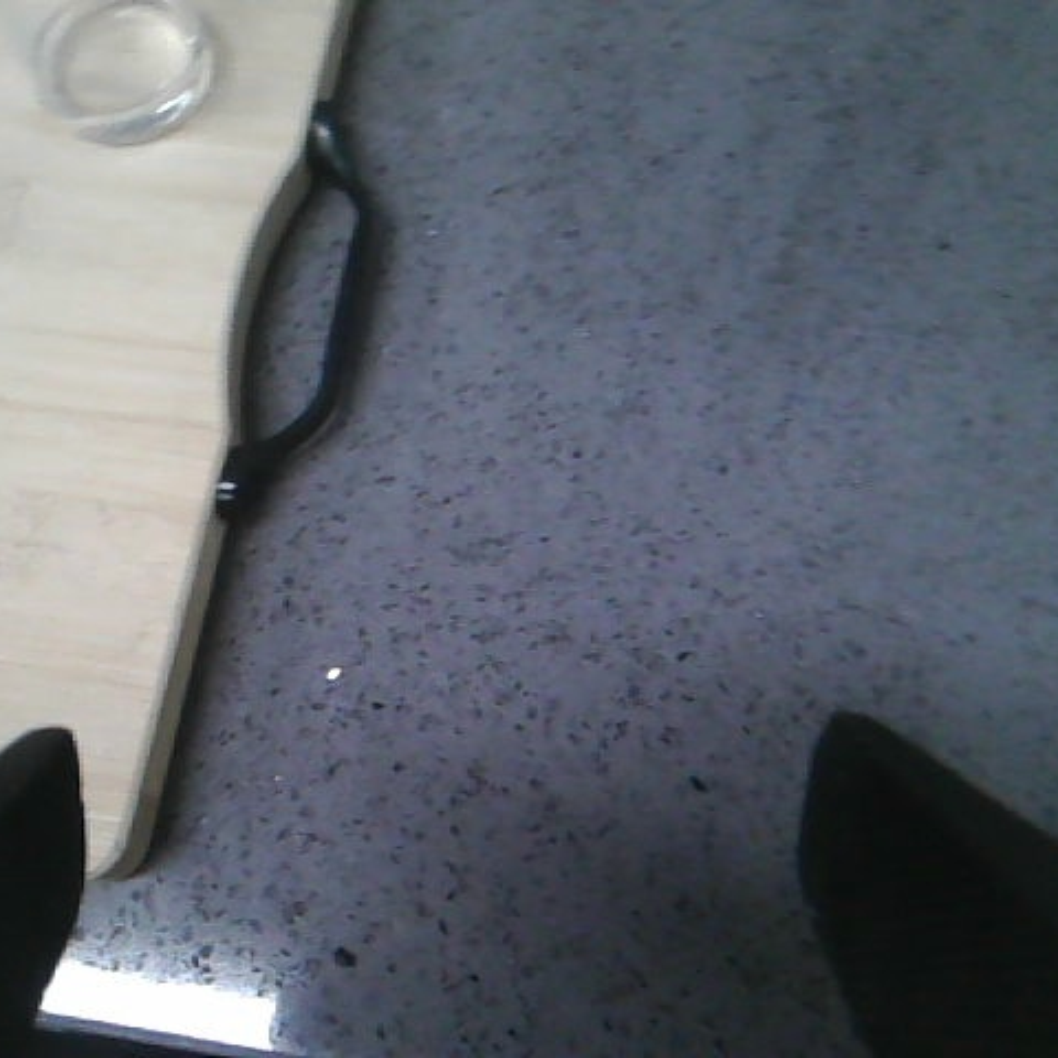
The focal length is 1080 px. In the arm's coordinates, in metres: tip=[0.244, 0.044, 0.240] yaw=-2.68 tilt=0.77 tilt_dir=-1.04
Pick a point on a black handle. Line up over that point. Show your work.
Black handle: pixel (252, 463)
Going straight down, the gripper lands at: (503, 882)
Offset right in the picture: about -0.053 m
Offset up in the picture: about 0.093 m
Picture right, in the arm's axes = (cos(yaw), sin(yaw)) = (cos(-2.68), sin(-2.68)) = (-0.895, -0.445)
Picture up, in the arm's axes = (-sin(yaw), cos(yaw)) = (0.445, -0.895)
Move = offset right * picture right + offset up * picture up = -0.053 * (-0.895, -0.445) + 0.093 * (0.445, -0.895) = (0.089, -0.060) m
New position = tip + move = (0.244, 0.044) + (0.089, -0.060) = (0.333, -0.016) m
Length of the move = sqrt(0.089^2 + (-0.060)^2) = 0.107 m
Lined up already (within 0.02 m)? 0.107 >= 0.02, so no
